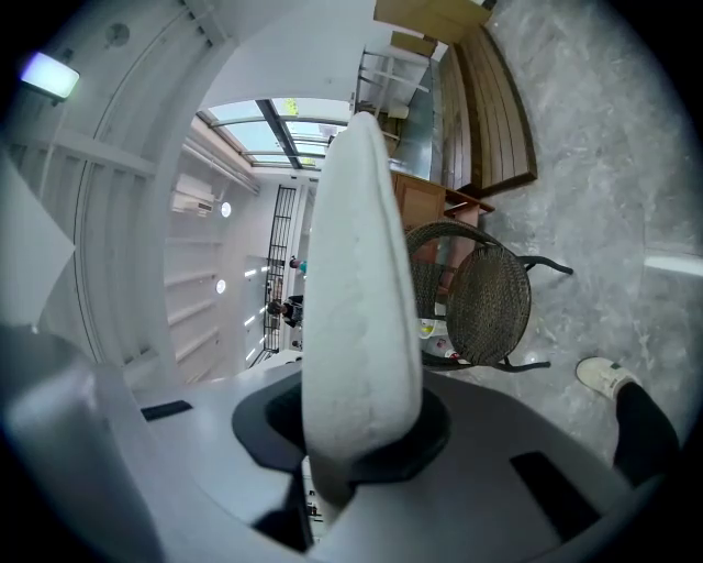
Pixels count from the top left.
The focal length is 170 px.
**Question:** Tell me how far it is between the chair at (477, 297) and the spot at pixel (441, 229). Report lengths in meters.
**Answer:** 0.3 meters

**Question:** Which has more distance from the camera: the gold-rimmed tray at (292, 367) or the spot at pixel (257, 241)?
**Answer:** This photo doesn't show any gold-rimmed tray.

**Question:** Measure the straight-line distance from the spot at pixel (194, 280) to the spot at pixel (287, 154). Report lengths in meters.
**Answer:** 5.5 meters

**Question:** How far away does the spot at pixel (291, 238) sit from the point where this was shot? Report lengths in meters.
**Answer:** 7.2 meters

